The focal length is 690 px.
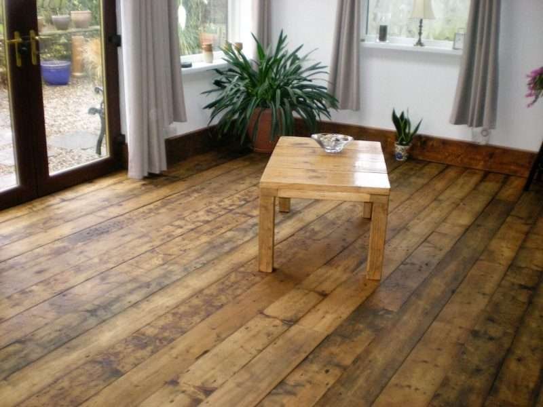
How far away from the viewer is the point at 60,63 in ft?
13.8

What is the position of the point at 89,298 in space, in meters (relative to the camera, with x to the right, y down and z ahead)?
(-0.81, 0.42, 3.04)

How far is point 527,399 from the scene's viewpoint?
2.42 metres

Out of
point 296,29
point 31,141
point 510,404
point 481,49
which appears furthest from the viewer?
point 296,29

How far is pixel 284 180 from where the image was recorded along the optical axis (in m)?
3.27

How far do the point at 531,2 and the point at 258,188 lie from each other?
230cm

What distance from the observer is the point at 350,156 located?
12.3 ft

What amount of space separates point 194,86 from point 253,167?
81cm

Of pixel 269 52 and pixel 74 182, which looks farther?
pixel 269 52

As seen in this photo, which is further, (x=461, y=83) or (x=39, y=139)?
(x=461, y=83)

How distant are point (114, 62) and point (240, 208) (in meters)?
1.36

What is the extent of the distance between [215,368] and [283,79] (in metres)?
3.15

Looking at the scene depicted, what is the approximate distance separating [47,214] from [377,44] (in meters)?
2.86

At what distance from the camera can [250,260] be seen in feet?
11.5

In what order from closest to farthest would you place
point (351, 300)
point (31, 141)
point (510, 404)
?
1. point (510, 404)
2. point (351, 300)
3. point (31, 141)

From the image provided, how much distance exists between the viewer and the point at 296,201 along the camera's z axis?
4.40 metres

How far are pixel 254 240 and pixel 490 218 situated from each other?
1511 mm

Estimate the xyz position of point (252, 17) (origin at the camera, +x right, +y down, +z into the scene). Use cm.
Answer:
(-15, -152, 559)

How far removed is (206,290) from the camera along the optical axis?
10.3 feet

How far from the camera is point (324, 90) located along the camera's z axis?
18.1ft

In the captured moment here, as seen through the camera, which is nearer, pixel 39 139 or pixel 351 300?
pixel 351 300

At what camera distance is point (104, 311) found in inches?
116

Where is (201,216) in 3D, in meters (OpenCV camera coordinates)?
(-0.42, 0.07, 4.09)
